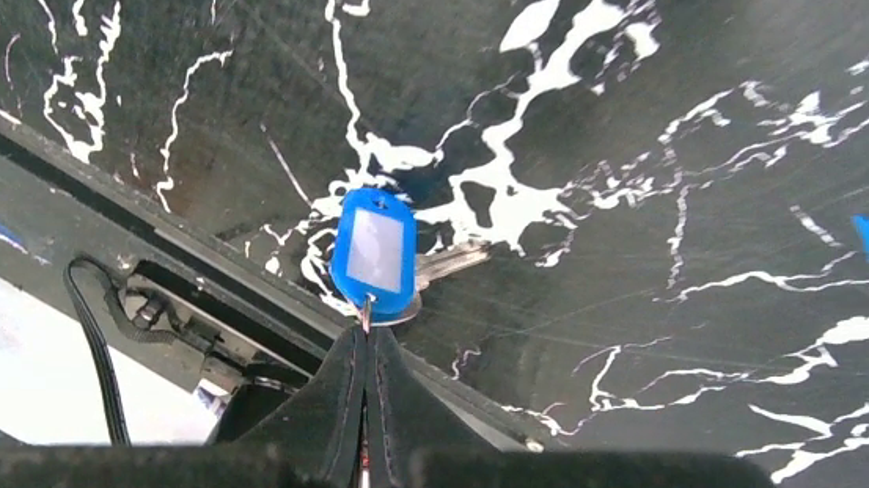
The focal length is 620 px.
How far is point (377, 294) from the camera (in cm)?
15.2
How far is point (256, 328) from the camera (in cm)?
28.3
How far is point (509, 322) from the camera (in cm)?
20.9
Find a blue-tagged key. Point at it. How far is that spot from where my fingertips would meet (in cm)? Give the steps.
Where the fingertips would meet: at (367, 339), depth ≈ 14.9 cm
Blue-tagged key: at (374, 247), depth ≈ 16.0 cm
Ahead = object depth - fingertip depth = 16.0 - 14.9 = 1.1 cm
Right of the fingertips ≈ 0.2 cm
Down from the fingertips ≈ -2.2 cm
Total distance = √(ahead² + right² + down²) = √(1.1² + 0.2² + (-2.2)²) = 2.5 cm
